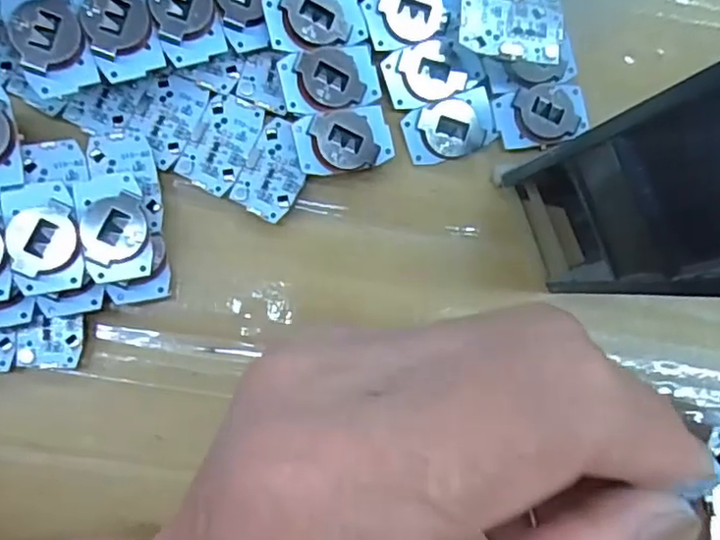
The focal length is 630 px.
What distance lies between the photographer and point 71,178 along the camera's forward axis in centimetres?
18.0

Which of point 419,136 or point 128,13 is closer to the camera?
point 128,13

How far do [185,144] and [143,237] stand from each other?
3.2 centimetres

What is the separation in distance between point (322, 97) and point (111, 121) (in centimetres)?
6.4

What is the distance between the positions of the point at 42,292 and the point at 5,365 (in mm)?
26

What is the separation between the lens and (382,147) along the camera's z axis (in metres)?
0.190

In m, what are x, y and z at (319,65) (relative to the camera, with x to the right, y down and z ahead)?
(-0.012, -0.059, 0.182)

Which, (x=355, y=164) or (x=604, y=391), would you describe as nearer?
(x=604, y=391)

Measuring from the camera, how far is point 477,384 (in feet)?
0.318

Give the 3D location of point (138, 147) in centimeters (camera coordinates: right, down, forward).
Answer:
(-6.5, -3.6, 18.6)

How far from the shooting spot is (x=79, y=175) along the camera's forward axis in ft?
0.594

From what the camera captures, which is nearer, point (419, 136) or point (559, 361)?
point (559, 361)

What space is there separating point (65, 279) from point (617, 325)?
0.539 feet

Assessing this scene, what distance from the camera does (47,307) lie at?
0.584ft

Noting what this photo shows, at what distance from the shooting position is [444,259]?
0.645 ft

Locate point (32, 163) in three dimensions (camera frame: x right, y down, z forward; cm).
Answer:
(-9.1, -3.0, 17.8)

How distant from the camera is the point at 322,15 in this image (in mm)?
183

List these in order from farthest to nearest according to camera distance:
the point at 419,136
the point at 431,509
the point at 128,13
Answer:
the point at 419,136
the point at 128,13
the point at 431,509

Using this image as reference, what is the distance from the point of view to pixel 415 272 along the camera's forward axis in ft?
0.641

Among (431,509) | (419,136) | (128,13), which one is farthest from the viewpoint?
(419,136)

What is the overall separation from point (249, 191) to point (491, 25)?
0.276 ft

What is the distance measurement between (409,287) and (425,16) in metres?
0.081

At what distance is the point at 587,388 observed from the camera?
0.095m
